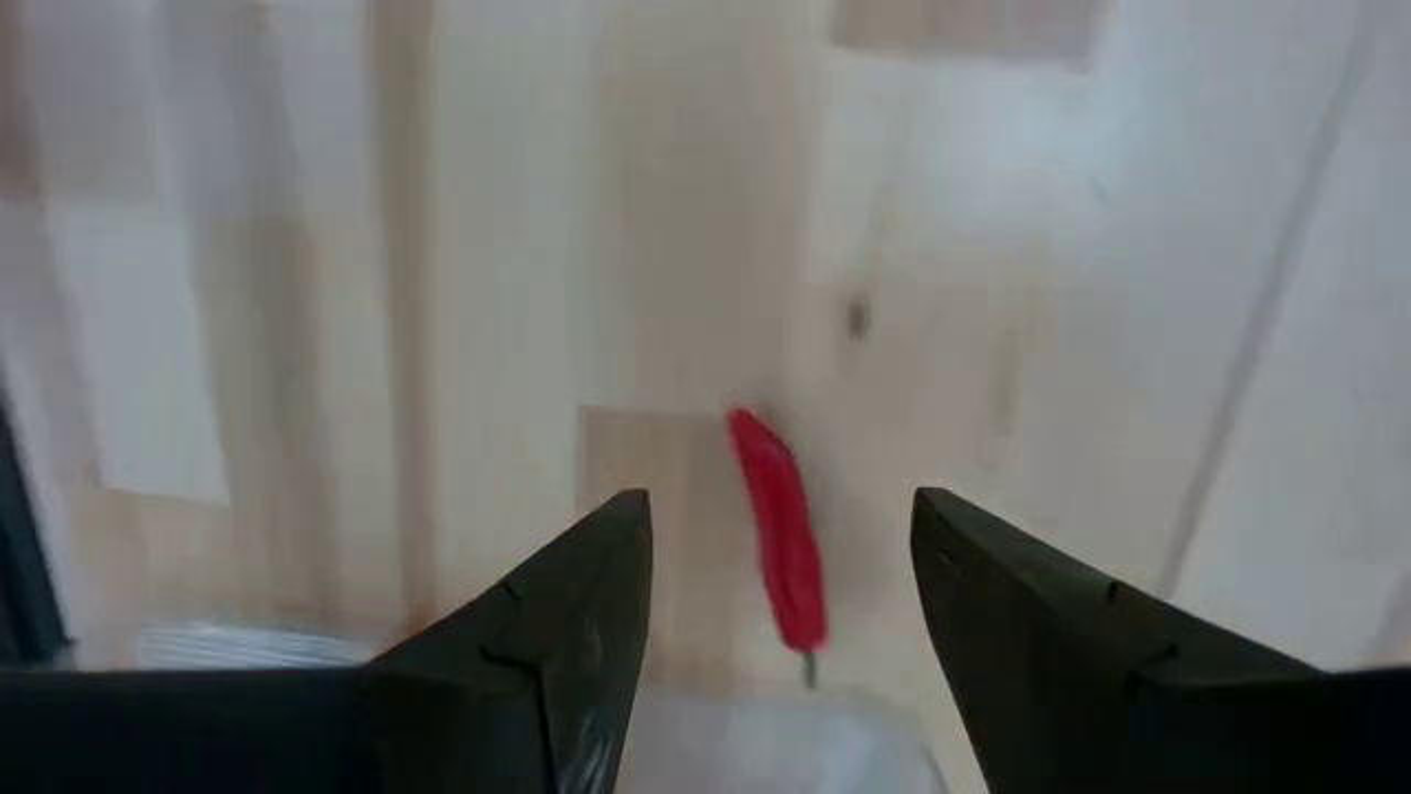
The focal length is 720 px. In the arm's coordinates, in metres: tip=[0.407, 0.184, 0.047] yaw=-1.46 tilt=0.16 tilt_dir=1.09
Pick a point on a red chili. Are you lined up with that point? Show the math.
Red chili: pixel (777, 537)
Where the gripper would land: (794, 435)
Error right in the image ≈ -0.002 m
Error up in the image ≈ -0.021 m
Image right, in the arm's axes = (cos(yaw), sin(yaw)) = (cos(-1.46), sin(-1.46)) = (0.111, -0.994)
Image up, in the arm's axes = (-sin(yaw), cos(yaw)) = (0.994, 0.111)
Move = error right × image right + error up × image up = -0.002 × (0.111, -0.994) + (-0.021) × (0.994, 0.111) = (-0.021, 0.000) m
Target = tip + move = (0.407, 0.184) + (-0.021, 0.000) = (0.386, 0.184) m
Distance to move = √((-0.021)² + 0.000²) = 0.021 m
Lined up (within 0.02 m)? 0.021 ≥ 0.02, so no
